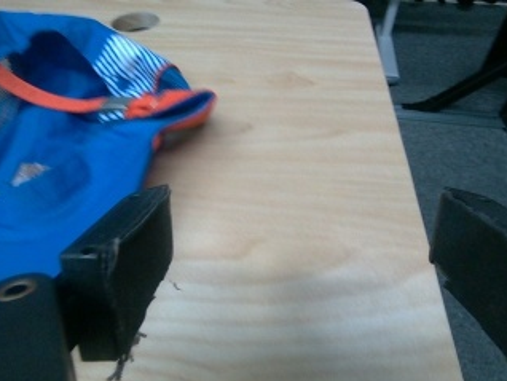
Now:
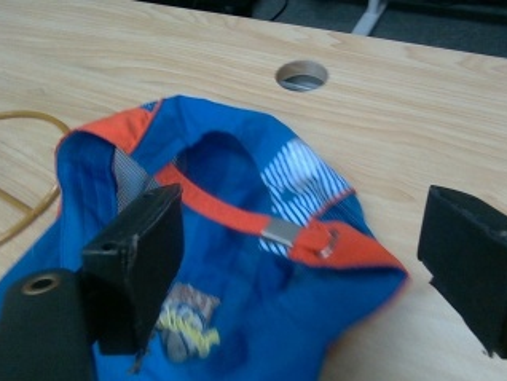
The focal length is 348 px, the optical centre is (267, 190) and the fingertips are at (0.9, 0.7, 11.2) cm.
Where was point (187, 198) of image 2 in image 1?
[24, 94]
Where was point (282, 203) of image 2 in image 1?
[118, 91]
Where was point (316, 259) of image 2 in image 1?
[147, 111]
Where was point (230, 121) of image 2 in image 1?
[54, 25]
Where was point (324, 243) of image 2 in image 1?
[153, 100]
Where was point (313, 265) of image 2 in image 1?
[145, 115]
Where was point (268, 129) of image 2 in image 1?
[93, 30]
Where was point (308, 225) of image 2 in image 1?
[141, 98]
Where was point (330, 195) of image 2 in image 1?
[155, 70]
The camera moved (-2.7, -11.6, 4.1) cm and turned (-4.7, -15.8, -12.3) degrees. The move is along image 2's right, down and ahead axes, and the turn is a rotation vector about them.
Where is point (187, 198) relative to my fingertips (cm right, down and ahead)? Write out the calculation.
Same point in image 1: (24, 94)
Lens distortion: small
Corrected for the turn = (24, 94) rotated by (4.7, 15.8, 12.3) degrees = (166, 42)
Disparity in y = 42 - 198 = -156 px
Pixels from centre = 42 - 190 = -148 px
Depth = (focal length × move down - pixels from centre × move ahead) / disparity = (348 × (-11.6) - (-148) × 4.1) / (-156) = (-4036.8 - (-606.8)) / (-156) = -3430 / (-156) = 22.0 cm
Right of the camera = (x - centre x) × depth / focal length = (187 - 267) × 22.0 / 348 = -5.1 cm
Down from the camera = (y - centre y) × depth / focal length = (198 - 190) × 22.0 / 348 = 0.5 cm
From the fingertips = (right, down, depth) - fingertips = (-5.1, 0.5, 22.0) - (0.9, 0.7, 11.2) = (-6.0, -0.2, 10.8) cm
If I closed now, would that point be between the fingertips? no
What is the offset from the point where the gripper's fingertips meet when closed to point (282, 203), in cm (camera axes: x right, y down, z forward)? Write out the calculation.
Same point in image 1: (118, 91)
Lens distortion: small
Corrected for the turn = (118, 91) rotated by (4.7, 15.8, 12.3) degrees = (245, 48)
Disparity in y = 48 - 203 = -155 px
Pixels from centre = 48 - 190 = -142 px
Depth = (focal length × move down - pixels from centre × move ahead) / disparity = (348 × (-11.6) - (-142) × 4.1) / (-155) = (-4036.8 - (-582.2)) / (-155) = -3454.6 / (-155) = 22.3 cm
Right of the camera = (x - centre x) × depth / focal length = (282 - 267) × 22.3 / 348 = 1.0 cm
Down from the camera = (y - centre y) × depth / focal length = (203 - 190) × 22.3 / 348 = 0.8 cm
From the fingertips = (right, down, depth) - fingertips = (1.0, 0.8, 22.3) - (0.9, 0.7, 11.2) = (0.1, 0.1, 11.1) cm
If I closed now, would that point be between the fingertips? no
